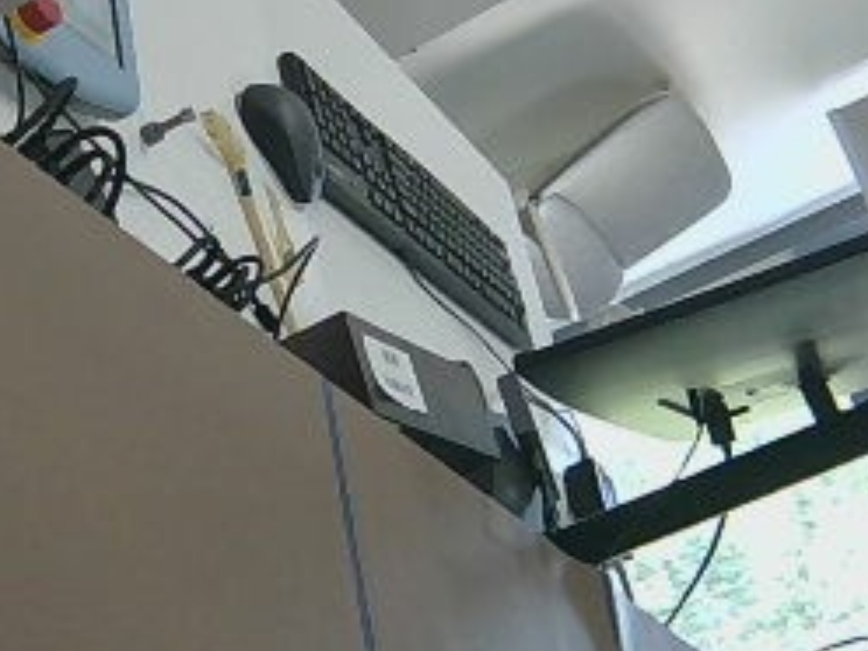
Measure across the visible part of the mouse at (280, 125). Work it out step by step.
Physical size: about 9.8 cm
Edges: (253, 86), (321, 183)
Size in the image = sqrt((321 - 253)^2 + (183 - 86)^2) = 118 px
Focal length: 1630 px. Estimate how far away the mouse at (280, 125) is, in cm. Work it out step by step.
Depth = focal length * physical size / size in the image = 1630 * 9.8 / 118 = 135.4 cm
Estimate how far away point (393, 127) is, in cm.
164.6
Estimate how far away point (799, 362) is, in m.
1.291
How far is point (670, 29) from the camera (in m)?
2.613
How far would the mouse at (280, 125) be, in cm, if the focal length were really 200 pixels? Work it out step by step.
Depth = focal length * physical size / size in the image = 200 * 9.8 / 118 = 16.6 cm
